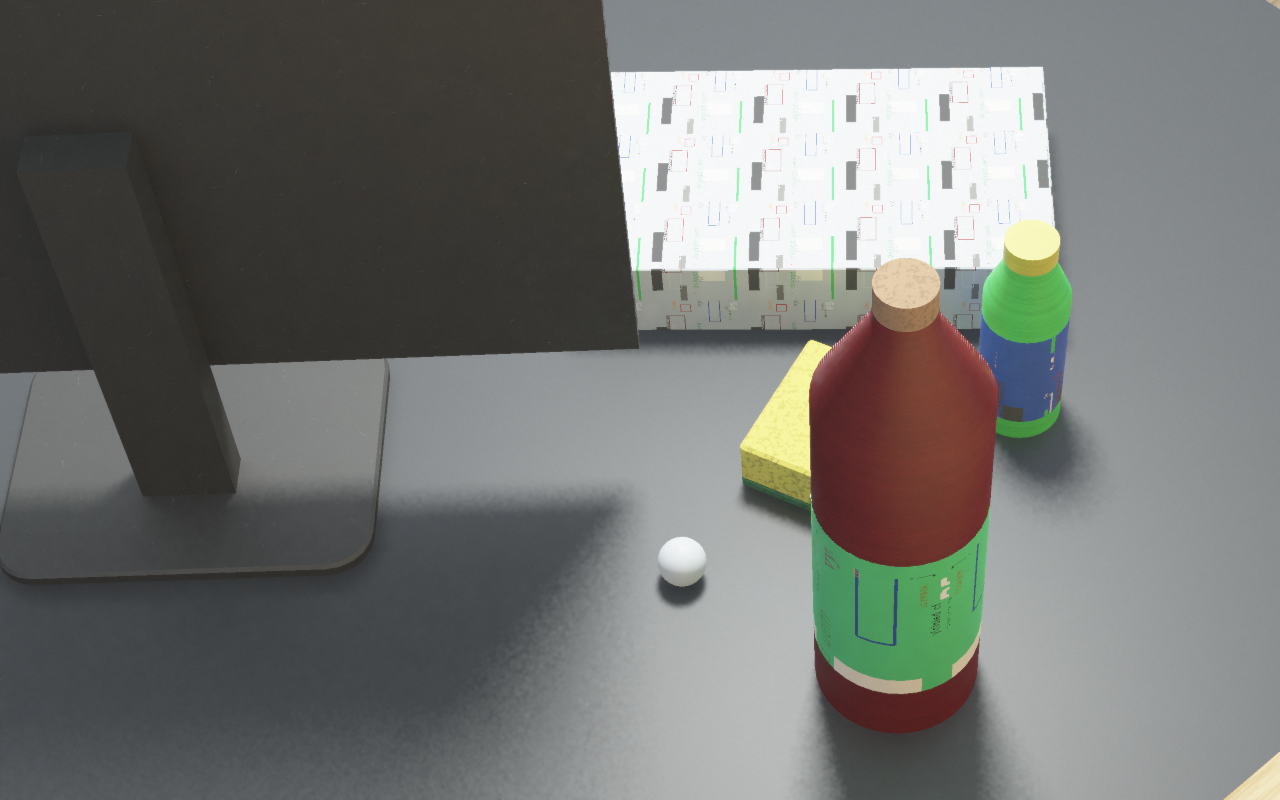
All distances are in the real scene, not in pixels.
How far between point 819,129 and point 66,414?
1.608 ft

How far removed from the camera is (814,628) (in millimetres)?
1256

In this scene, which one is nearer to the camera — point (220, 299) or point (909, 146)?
point (220, 299)

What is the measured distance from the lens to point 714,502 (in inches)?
53.78

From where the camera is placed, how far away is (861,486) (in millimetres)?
1101

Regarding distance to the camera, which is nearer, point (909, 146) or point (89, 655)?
point (89, 655)

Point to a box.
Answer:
[822, 188]

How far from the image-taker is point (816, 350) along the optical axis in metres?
1.39

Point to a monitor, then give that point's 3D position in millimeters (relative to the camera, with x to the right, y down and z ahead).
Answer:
(278,249), at (-191, -80, 1257)

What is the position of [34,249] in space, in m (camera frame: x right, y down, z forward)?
(-0.321, -0.080, 1.258)

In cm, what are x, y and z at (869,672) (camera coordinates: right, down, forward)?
(11.8, 14.0, 122.2)

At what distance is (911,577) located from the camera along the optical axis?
1.15 metres

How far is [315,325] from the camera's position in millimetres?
1305

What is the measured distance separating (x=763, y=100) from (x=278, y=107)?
0.41 meters

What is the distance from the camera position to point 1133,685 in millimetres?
1271

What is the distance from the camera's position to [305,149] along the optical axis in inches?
47.19

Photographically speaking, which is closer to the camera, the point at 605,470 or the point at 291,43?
the point at 291,43

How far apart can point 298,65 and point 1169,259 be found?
58.2cm

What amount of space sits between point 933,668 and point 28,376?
60.0cm
